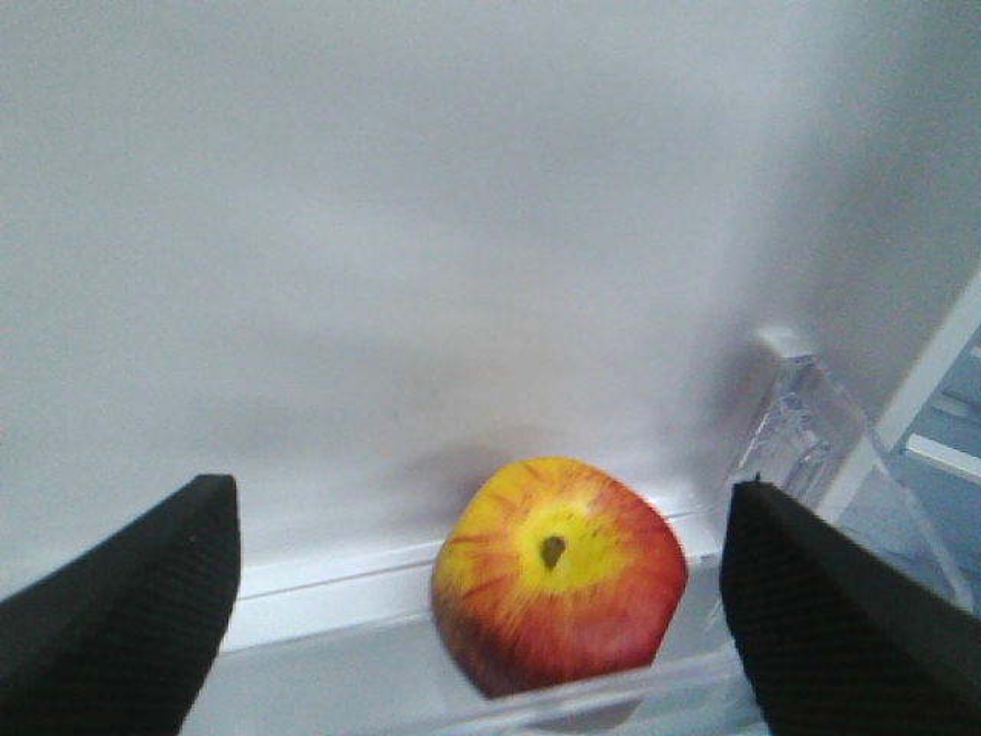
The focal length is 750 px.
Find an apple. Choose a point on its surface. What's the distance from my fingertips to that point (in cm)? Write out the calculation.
Where the fingertips would meet: pixel (492, 537), depth ≈ 12.0 cm
Apple: pixel (560, 574), depth ≈ 19.8 cm
Forward = object depth − fingertip depth = 19.8 − 12.0 = 7.8 cm
Right of the fingertips ≈ 1.8 cm
Down from the fingertips ≈ 2.9 cm
Distance = √(forward² + right² + down²) = √(7.8² + 1.8² + 2.9²) = 8.5 cm
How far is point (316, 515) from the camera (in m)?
0.253
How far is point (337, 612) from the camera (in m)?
0.247
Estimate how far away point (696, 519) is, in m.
0.279
